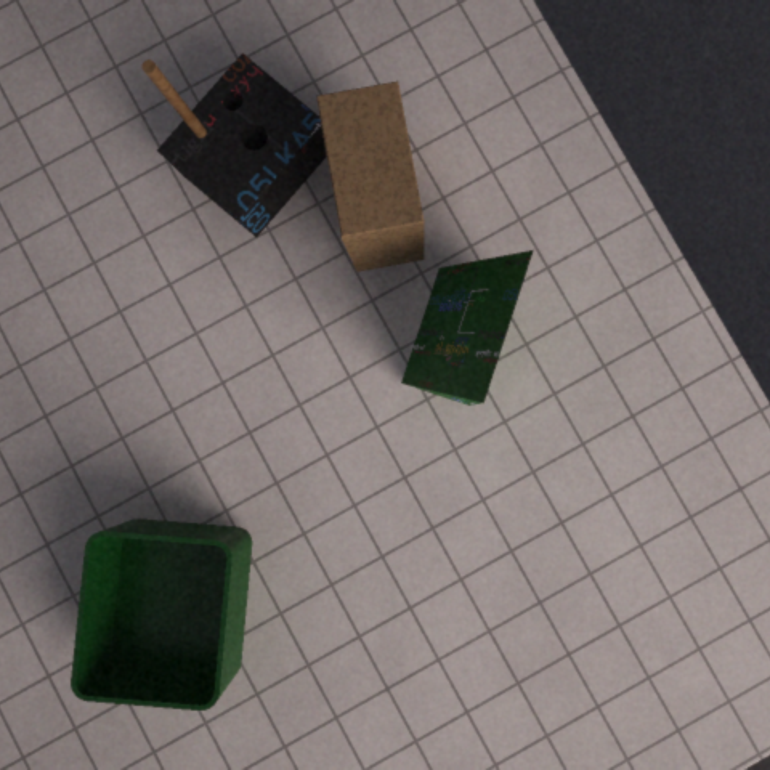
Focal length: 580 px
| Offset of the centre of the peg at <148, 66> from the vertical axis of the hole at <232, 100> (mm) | 23 millimeters |
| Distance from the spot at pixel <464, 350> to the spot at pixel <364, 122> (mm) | 110 millimeters |
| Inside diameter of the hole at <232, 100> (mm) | 10 millimeters |
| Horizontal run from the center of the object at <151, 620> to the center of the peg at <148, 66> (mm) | 240 millimeters |
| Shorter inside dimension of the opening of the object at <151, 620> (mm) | 66 millimeters |
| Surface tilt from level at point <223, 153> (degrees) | 0° |
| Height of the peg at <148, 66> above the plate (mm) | 55 millimeters |
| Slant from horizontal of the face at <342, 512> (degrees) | 0° |
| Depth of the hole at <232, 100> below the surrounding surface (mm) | 14 millimeters |
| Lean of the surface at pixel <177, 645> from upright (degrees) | 90° |
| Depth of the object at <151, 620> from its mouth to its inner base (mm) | 31 millimeters |
